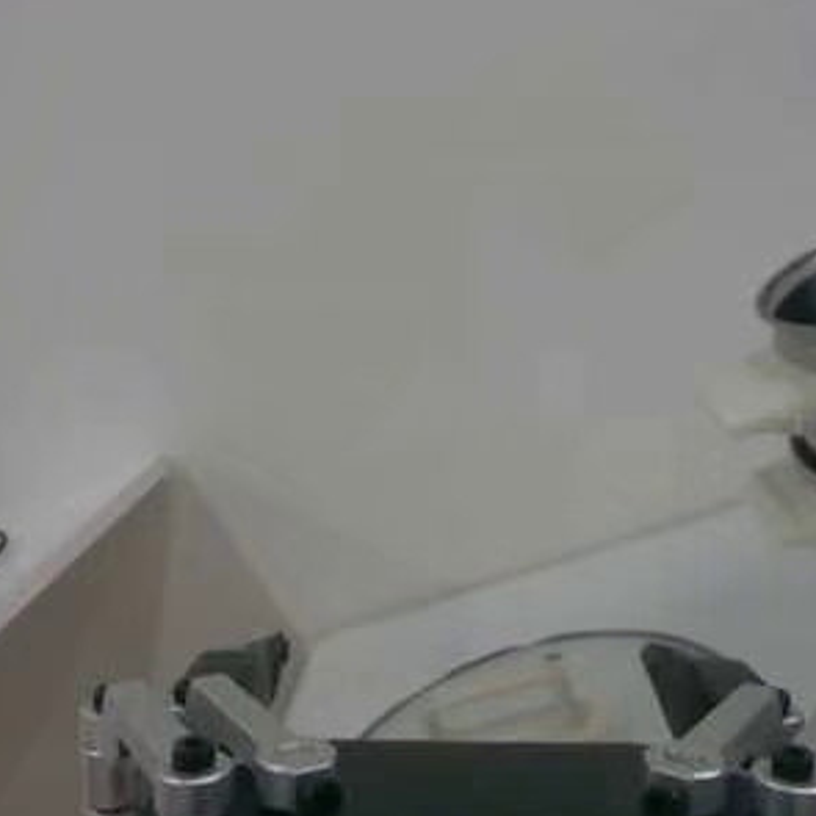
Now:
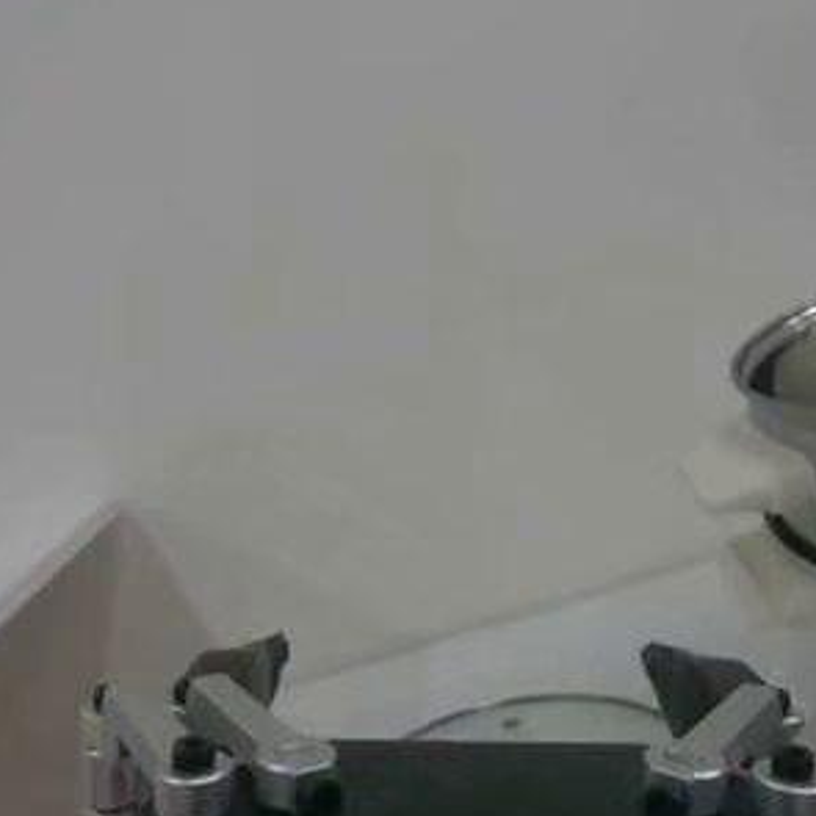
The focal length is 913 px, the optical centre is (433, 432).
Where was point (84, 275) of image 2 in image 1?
[135, 239]
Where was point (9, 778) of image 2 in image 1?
[78, 722]
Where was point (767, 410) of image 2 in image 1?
[790, 336]
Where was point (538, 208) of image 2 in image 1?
[572, 160]
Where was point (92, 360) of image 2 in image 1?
[145, 321]
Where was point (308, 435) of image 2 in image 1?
[352, 389]
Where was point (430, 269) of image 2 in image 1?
[467, 223]
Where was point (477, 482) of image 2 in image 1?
[517, 431]
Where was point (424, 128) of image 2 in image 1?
[459, 84]
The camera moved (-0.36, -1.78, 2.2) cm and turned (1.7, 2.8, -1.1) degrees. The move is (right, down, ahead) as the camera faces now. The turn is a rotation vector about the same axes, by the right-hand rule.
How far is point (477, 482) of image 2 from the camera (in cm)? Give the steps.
Same point in image 1: (517, 431)
Lens distortion: small
Corrected for the turn = (517, 431) rotated by (-1.7, -2.8, 1.1) degrees = (472, 459)
Parallax in y = 459 − 482 = -23 px
Pixels from centre = 459 − 432 = 27 px
Depth = (focal length × move down − pixels from centre × move ahead) ÷ parallax = (913 × (-1.78) − 27 × 2.2) ÷ (-23) = (-1625.14 − 59.4) ÷ (-23) = -1684.54 ÷ (-23) = 73.2 cm
